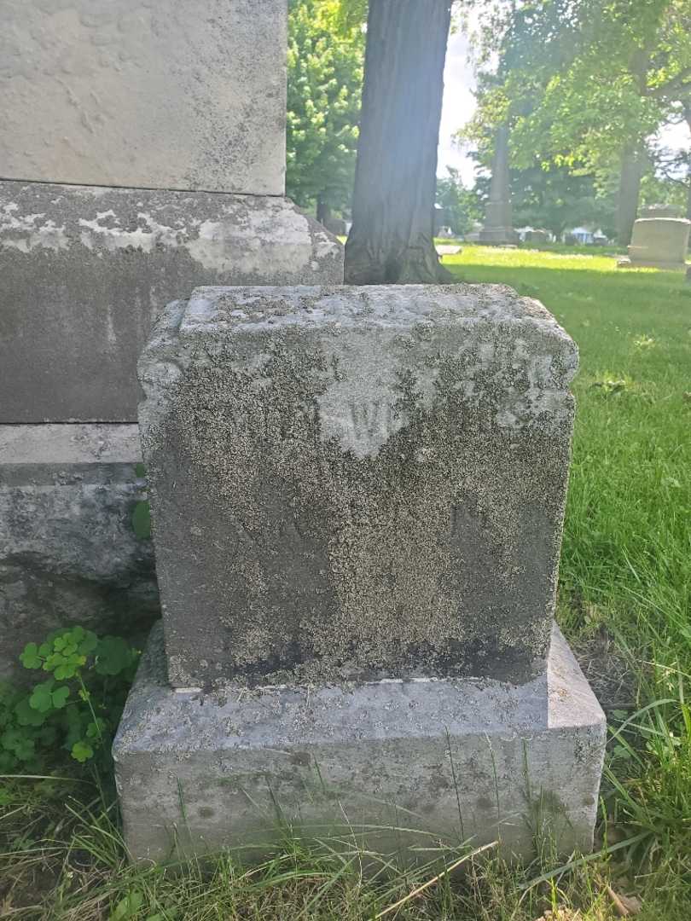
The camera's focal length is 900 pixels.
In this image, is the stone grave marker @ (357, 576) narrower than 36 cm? no
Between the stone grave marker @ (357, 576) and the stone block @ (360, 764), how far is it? They're about 20.9 cm apart.
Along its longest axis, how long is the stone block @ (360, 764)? I'd put the stone block @ (360, 764) at 53.5 cm.
